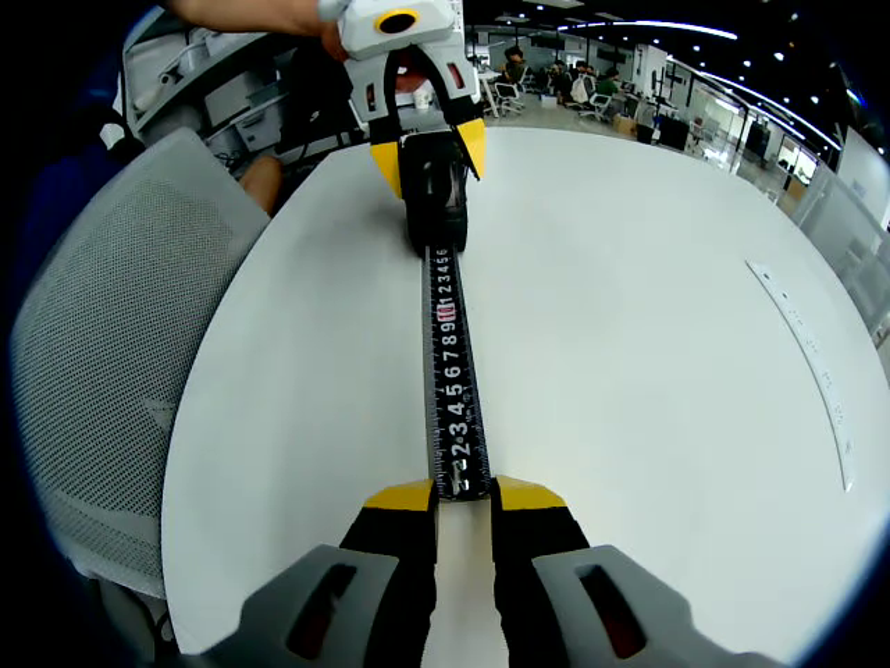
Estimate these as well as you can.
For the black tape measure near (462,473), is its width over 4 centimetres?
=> no
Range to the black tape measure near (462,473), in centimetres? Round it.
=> The black tape measure near (462,473) sits about 11 centimetres away.
